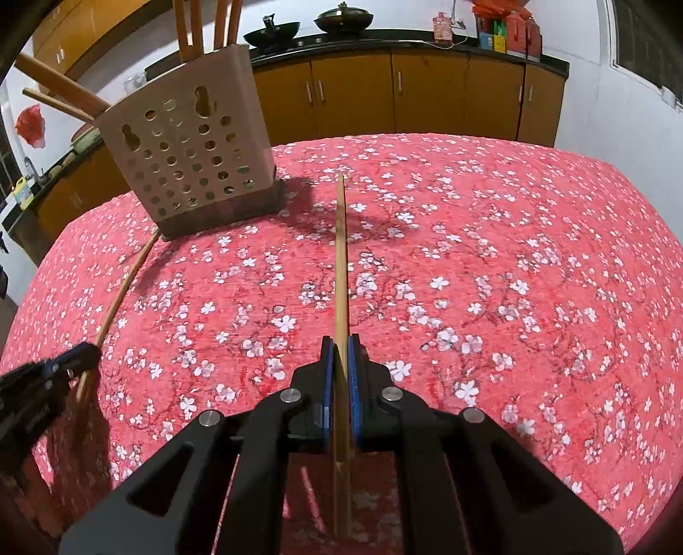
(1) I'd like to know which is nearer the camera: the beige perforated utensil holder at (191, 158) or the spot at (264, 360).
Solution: spot at (264, 360)
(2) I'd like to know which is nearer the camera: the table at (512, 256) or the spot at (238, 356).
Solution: spot at (238, 356)
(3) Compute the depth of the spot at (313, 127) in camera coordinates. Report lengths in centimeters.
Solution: 118.1
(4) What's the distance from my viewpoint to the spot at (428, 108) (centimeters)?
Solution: 111.2
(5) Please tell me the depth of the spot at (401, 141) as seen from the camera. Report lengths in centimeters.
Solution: 29.4
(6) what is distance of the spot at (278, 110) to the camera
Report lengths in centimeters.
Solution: 108.9
